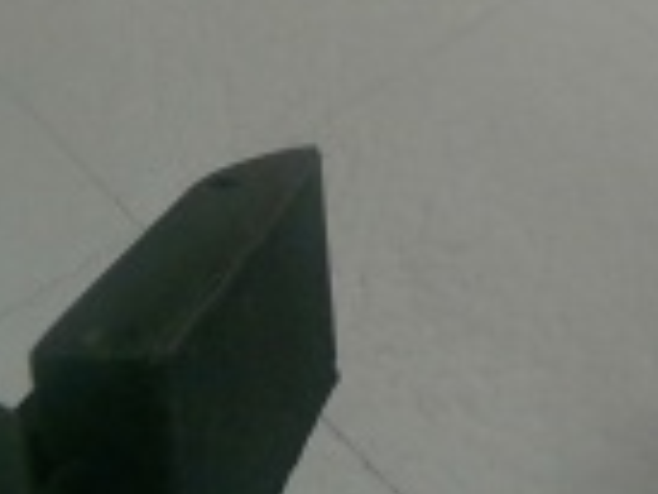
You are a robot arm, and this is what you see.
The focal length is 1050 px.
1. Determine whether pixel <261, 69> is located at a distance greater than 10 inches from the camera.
Nope.
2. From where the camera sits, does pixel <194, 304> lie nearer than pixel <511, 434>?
Yep.
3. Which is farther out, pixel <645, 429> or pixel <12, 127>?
Pixel <12, 127>.
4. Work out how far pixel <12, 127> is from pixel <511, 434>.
3.9 inches.
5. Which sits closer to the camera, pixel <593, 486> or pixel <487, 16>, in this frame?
Pixel <593, 486>.
